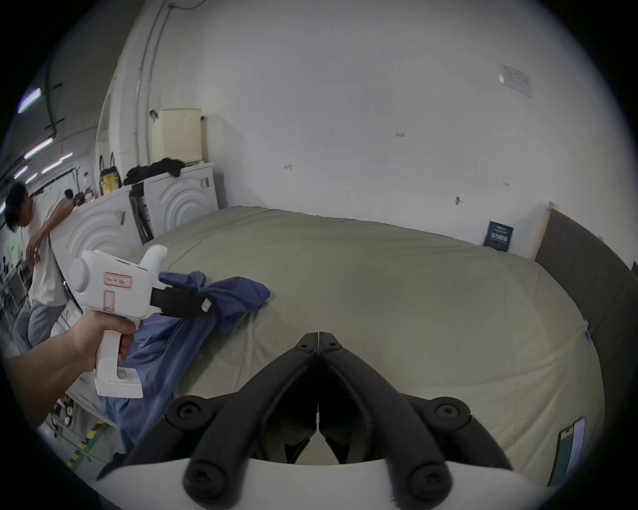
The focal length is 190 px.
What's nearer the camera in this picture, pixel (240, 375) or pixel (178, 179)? That's pixel (240, 375).
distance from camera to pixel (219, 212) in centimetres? About 107.6cm.
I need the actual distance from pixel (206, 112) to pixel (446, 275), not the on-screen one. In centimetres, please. I get 194.4cm.
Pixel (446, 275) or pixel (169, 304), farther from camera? It would be pixel (446, 275).
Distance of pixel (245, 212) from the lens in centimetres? Pixel (245, 212) sits about 107.7cm away.
